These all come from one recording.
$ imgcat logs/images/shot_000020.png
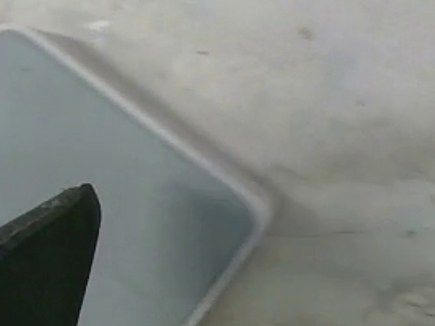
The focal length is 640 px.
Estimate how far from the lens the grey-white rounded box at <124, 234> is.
About 19.5 cm

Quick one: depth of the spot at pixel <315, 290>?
About 20.6 cm

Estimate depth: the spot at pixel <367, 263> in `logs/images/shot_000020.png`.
About 20.1 cm

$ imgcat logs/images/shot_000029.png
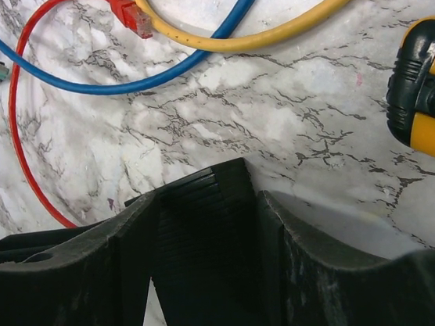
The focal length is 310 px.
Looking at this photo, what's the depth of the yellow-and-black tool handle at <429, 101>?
About 8.9 cm

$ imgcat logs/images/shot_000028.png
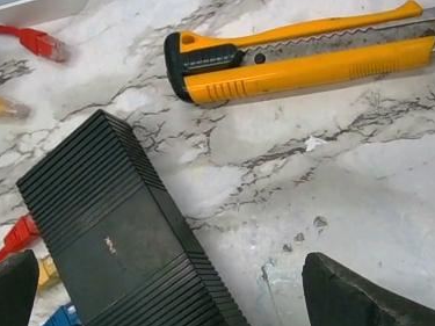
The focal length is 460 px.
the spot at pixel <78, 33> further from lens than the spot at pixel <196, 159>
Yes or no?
Yes

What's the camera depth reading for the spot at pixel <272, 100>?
About 23.3 cm

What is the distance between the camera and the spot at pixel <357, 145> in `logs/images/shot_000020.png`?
About 20.0 cm

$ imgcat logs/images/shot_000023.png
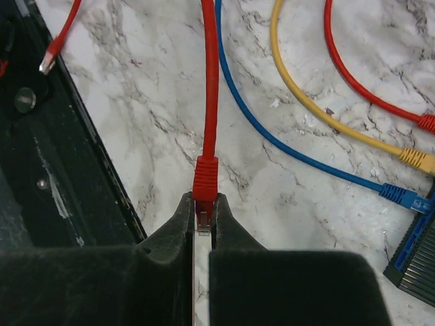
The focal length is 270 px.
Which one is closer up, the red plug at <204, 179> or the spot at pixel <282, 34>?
The red plug at <204, 179>

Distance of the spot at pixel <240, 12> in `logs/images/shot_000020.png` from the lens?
About 20.5 cm

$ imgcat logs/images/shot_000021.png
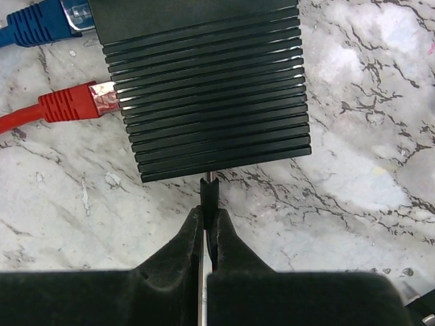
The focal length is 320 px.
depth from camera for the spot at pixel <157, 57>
About 11.0 cm

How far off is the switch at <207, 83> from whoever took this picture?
About 11.4 cm

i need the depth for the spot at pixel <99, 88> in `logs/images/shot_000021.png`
About 12.9 cm

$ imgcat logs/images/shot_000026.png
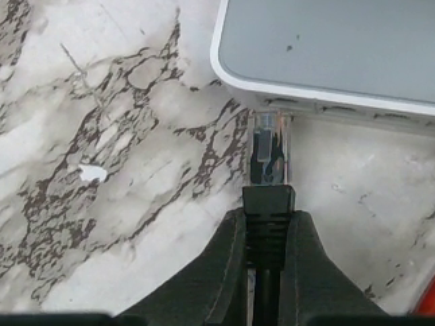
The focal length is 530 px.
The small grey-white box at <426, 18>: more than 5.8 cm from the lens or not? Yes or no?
Yes

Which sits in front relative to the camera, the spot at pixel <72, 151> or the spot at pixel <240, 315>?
The spot at pixel <240, 315>

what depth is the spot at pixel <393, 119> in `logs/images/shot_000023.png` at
About 21.5 cm

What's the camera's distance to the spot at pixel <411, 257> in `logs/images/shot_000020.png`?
About 19.8 cm

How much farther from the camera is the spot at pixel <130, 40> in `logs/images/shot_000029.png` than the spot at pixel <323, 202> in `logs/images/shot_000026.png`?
4.3 cm

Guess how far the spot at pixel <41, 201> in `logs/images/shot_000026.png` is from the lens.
About 17.3 cm

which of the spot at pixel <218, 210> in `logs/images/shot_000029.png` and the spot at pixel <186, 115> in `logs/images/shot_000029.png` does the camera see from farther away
The spot at pixel <186, 115> in `logs/images/shot_000029.png`

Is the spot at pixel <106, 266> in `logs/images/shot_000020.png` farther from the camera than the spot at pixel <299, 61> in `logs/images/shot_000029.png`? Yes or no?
Yes

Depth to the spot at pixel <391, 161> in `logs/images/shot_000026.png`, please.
About 14.9 cm

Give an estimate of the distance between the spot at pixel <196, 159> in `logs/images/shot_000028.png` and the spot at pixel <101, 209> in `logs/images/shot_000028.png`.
About 5.5 cm

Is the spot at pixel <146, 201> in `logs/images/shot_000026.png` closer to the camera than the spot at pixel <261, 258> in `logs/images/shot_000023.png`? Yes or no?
No

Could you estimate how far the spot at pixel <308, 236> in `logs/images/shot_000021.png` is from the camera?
About 16.1 cm

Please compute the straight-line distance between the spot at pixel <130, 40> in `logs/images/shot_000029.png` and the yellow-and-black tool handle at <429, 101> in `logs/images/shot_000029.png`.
About 17.0 cm

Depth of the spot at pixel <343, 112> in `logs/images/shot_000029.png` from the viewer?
About 12.4 cm

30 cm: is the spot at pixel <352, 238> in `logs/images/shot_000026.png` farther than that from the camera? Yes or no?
No

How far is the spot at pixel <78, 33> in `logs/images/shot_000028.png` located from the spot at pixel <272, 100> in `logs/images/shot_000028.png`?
About 13.7 cm

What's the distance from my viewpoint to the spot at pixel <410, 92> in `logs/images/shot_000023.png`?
About 21.2 cm

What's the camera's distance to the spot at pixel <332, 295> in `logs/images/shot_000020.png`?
About 20.5 cm

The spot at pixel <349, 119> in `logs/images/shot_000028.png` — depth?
About 21.7 cm

